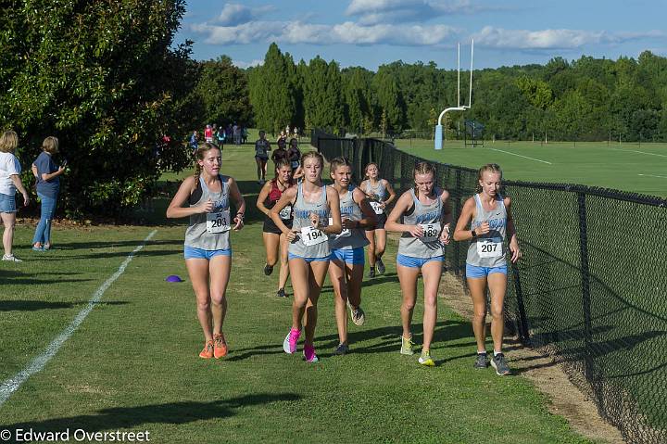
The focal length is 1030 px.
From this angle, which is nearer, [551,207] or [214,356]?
[214,356]

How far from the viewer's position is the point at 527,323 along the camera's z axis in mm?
11180

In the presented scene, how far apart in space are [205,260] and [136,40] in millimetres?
14620

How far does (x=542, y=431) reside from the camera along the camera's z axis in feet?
24.5

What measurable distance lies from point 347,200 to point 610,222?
103 inches

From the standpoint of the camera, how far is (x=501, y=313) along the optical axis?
941 centimetres

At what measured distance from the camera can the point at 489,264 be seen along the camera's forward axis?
9320 mm

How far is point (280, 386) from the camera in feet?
28.2

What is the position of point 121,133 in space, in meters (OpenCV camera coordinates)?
(-4.68, -1.97, 22.84)

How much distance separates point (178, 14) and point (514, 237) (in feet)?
57.2

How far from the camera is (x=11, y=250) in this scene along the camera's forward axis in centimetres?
1667

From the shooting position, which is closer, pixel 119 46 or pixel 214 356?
pixel 214 356

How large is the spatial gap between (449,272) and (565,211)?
478 cm

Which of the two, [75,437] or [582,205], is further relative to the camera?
[582,205]

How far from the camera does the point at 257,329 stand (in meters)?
11.3

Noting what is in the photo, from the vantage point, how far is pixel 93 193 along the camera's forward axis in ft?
74.7

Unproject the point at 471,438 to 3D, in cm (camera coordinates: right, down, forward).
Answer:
(96, 151, 719)

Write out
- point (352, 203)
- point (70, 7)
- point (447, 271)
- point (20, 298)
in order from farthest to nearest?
point (70, 7) > point (447, 271) > point (20, 298) > point (352, 203)

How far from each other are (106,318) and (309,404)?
4.20m

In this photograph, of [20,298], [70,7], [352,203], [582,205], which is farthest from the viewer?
[70,7]

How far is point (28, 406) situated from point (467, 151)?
68909 millimetres

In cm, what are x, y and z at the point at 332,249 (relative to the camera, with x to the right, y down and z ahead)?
(-1, 29, 1065)

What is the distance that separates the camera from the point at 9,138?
51.4ft
